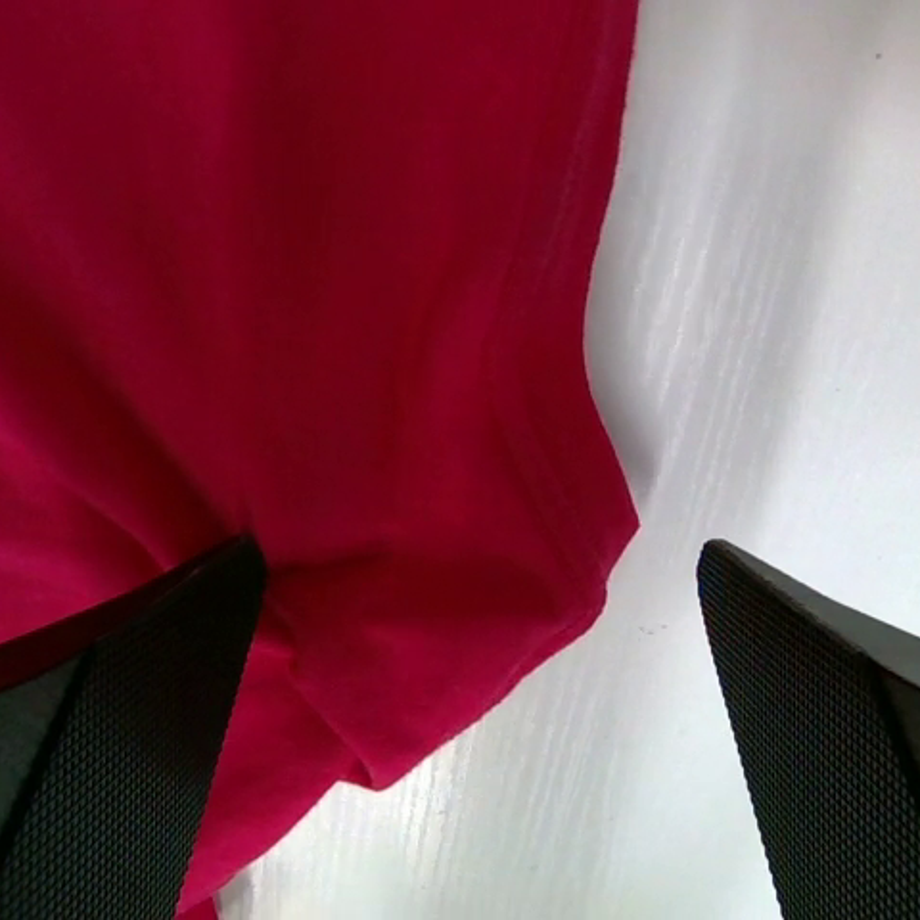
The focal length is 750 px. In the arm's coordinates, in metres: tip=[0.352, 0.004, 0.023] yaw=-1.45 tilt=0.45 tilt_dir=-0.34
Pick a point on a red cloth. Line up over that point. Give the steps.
Red cloth: at (227, 267)
Spot straight below the gripper: (469, 538)
Offset right in the image ≈ -0.040 m
Offset up in the image ≈ 0.055 m
Image right, in the arm's axes = (cos(yaw), sin(yaw)) = (cos(-1.45), sin(-1.45)) = (0.121, -0.993)
Image up, in the arm's axes = (-sin(yaw), cos(yaw)) = (0.993, 0.121)
Move = offset right × image right + offset up × image up = -0.040 × (0.121, -0.993) + 0.055 × (0.993, 0.121) = (0.050, 0.046) m
New position = tip + move = (0.352, 0.004) + (0.050, 0.046) = (0.402, 0.050) m
Distance to move = √(0.050² + 0.046²) = 0.068 m
Lined up to begin with (within 0.02 m)? 0.068 ≥ 0.02, so no
